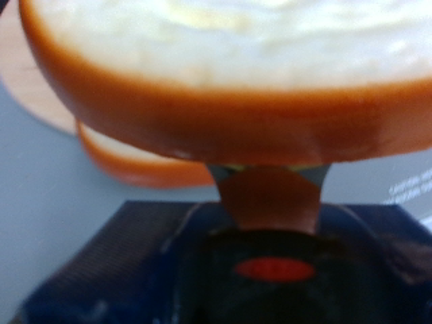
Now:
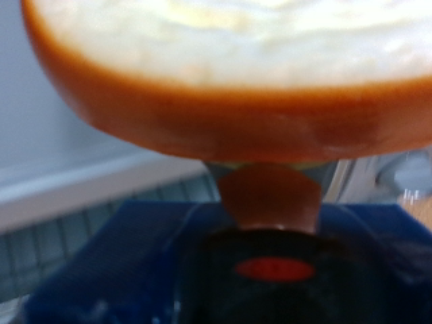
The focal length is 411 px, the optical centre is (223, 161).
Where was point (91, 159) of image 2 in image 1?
out of view
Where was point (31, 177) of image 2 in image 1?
out of view
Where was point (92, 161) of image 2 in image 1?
out of view
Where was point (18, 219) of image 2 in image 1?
out of view
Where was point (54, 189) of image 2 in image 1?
out of view
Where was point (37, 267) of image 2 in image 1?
out of view
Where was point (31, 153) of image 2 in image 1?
out of view
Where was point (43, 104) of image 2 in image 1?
out of view
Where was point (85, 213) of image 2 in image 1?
out of view
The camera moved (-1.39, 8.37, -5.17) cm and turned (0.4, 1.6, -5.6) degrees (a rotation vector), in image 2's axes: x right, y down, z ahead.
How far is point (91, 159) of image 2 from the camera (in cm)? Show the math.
Match in image 1: out of view, so can't triangulate
Estimated depth ≈ 19.3 cm
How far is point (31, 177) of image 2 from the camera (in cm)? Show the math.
Match in image 1: out of view, so can't triangulate
Estimated depth ≈ 18.9 cm
